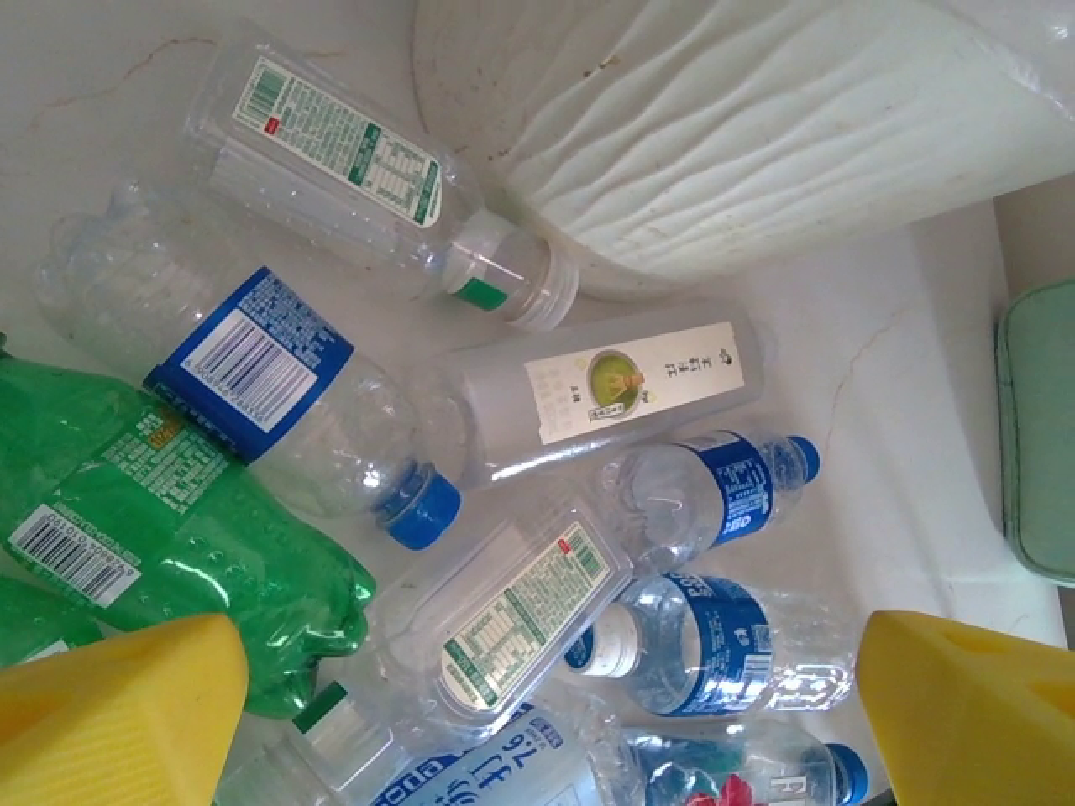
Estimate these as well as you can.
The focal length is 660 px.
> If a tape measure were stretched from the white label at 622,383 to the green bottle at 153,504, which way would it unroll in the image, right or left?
left
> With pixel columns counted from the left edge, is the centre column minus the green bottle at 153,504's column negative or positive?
positive
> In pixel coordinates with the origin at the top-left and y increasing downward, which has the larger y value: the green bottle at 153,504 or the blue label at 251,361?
the green bottle
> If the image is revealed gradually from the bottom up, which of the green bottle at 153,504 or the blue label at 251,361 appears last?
the blue label
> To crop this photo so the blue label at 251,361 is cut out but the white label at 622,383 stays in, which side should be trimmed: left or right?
left
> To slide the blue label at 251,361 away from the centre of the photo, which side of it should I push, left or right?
right
